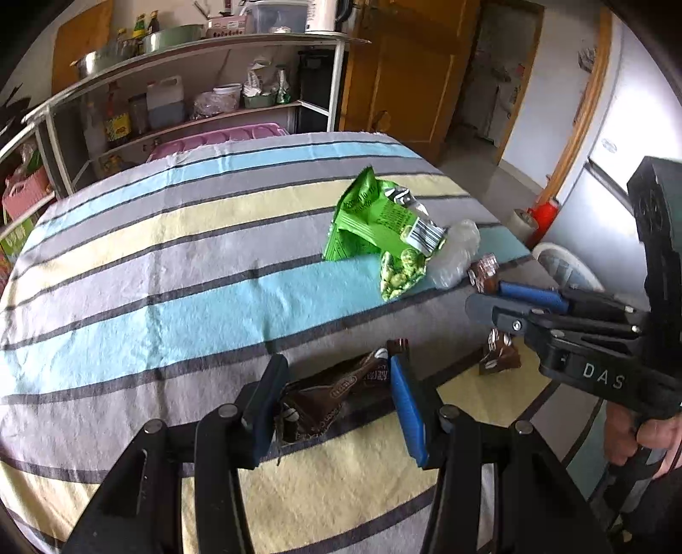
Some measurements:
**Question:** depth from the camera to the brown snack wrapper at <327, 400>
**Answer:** 93 millimetres

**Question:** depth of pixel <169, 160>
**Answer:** 255 millimetres

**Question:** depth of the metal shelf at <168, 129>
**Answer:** 723 millimetres

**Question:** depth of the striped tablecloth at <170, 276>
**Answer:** 148 millimetres

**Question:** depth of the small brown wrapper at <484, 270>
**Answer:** 155 millimetres

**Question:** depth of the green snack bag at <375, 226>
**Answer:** 138 millimetres

